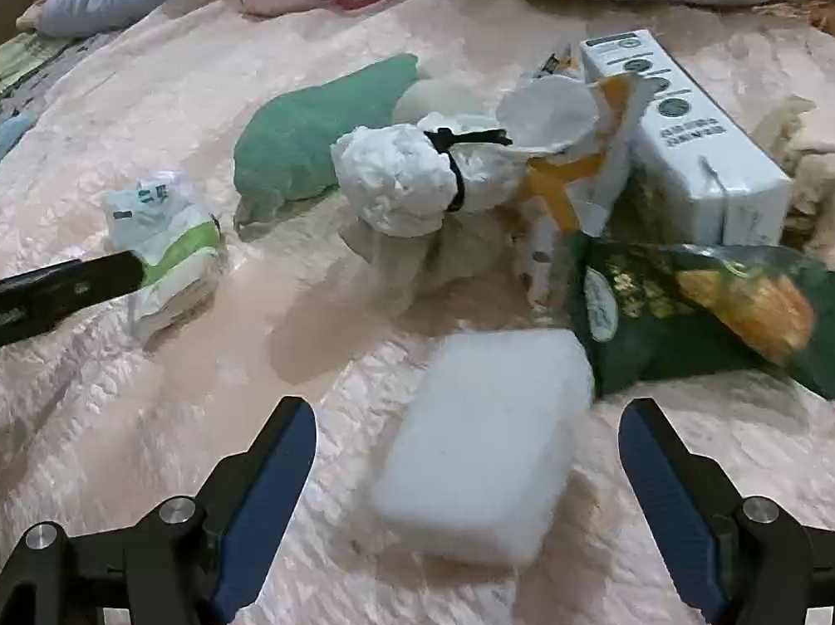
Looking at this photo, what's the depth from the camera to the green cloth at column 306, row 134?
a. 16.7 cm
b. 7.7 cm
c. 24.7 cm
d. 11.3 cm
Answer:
c.
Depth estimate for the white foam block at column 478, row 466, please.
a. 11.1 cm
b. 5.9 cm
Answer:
a.
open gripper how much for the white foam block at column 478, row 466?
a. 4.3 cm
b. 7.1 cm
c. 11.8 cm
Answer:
a.
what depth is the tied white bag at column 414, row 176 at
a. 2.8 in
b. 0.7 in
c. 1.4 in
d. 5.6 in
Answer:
d.
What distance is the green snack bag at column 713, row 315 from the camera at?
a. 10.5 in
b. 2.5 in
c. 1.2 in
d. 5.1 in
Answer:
d.
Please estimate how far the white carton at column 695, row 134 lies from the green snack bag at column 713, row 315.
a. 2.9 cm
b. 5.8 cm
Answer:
b.
